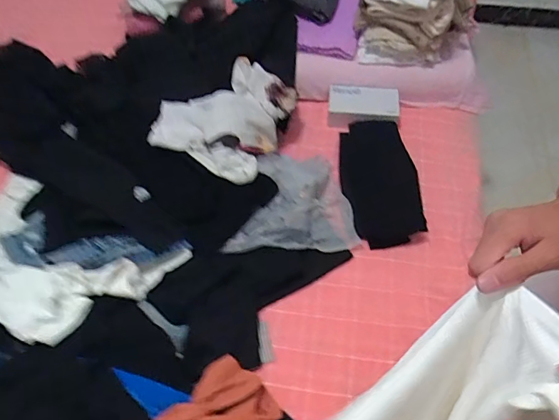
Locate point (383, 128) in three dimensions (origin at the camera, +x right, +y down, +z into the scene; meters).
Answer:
(0.278, -0.218, 1.144)

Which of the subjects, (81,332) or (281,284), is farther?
(281,284)

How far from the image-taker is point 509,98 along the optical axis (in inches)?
80.21

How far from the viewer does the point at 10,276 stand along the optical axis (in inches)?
32.69

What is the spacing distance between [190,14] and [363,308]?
1.039 metres

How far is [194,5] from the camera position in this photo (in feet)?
4.401

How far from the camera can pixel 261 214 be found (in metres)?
0.973

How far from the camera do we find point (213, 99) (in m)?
1.015

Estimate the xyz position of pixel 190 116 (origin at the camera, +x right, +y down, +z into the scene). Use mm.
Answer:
(-207, -218, 1013)

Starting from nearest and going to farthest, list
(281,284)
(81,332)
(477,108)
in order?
1. (81,332)
2. (281,284)
3. (477,108)

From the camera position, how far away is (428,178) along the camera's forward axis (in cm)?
110.1

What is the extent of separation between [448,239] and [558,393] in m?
0.701

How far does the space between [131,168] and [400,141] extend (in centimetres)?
68.1

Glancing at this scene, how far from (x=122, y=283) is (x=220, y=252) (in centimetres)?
21.7

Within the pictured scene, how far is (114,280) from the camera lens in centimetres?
84.3

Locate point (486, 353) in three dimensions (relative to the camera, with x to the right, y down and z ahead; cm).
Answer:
(20.0, 13.9, 41.1)

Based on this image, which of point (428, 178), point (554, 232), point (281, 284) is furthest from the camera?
point (428, 178)

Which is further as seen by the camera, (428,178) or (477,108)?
(477,108)

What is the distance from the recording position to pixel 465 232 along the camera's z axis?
3.260ft

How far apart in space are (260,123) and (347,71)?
33.6cm

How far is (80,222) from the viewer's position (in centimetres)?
102.0

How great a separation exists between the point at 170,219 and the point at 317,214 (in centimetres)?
33.7
